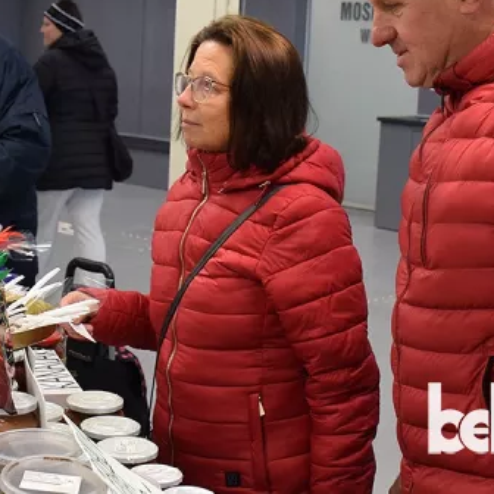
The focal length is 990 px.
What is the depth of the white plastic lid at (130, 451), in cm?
148.0
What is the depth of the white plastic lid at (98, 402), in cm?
166.6
